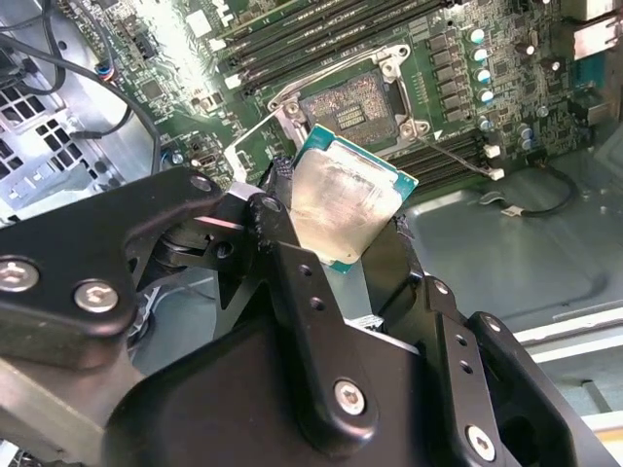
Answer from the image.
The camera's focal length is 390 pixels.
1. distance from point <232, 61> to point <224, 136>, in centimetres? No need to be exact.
approximately 6 cm
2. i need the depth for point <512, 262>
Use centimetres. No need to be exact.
approximately 24 cm
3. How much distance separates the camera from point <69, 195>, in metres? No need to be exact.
approximately 0.23 m
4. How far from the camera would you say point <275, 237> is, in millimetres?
approximately 100 mm
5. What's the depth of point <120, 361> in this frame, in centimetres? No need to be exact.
approximately 6 cm
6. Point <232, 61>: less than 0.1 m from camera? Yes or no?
no
